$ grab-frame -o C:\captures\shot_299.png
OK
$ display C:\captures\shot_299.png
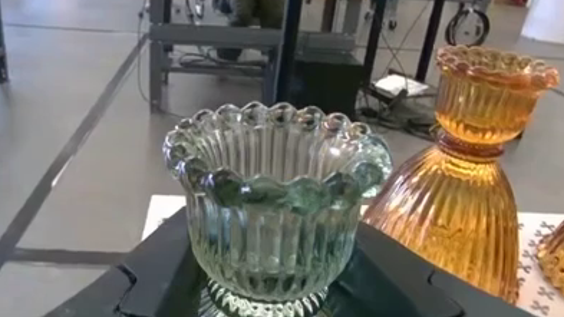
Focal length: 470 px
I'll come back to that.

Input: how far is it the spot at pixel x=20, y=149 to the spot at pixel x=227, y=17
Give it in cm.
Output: Straight-line distance, the spot at pixel x=20, y=149 to the spot at pixel x=227, y=17: 135 cm.
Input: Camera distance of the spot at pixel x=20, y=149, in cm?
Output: The camera is separated from the spot at pixel x=20, y=149 by 215 cm.
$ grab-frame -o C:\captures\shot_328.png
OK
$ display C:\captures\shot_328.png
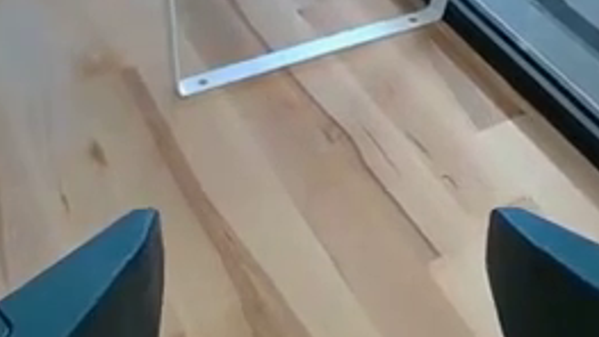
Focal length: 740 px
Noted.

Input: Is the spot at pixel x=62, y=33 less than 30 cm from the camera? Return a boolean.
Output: False
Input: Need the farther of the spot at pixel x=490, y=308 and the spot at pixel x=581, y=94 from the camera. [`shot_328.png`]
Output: Of the spot at pixel x=490, y=308 and the spot at pixel x=581, y=94, the one with the larger depth is the spot at pixel x=581, y=94.
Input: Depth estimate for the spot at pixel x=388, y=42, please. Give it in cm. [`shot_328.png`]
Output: The estimated depth of the spot at pixel x=388, y=42 from the camera is 54 cm.
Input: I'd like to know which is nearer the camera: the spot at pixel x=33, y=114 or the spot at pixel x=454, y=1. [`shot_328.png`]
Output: For the spot at pixel x=33, y=114 versus the spot at pixel x=454, y=1, closer to the camera is the spot at pixel x=33, y=114.
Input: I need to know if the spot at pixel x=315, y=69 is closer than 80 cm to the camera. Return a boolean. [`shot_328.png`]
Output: True
